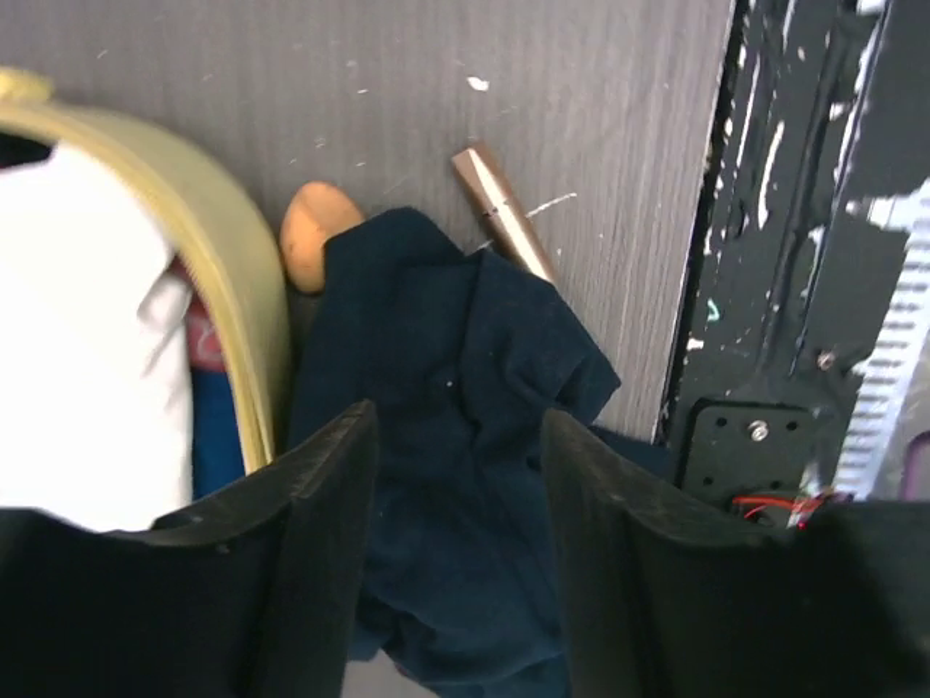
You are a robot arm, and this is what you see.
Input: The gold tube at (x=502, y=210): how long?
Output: around 2.9 inches
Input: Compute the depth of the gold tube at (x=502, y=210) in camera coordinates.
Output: around 11.0 inches
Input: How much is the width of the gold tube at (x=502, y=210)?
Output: around 0.7 inches
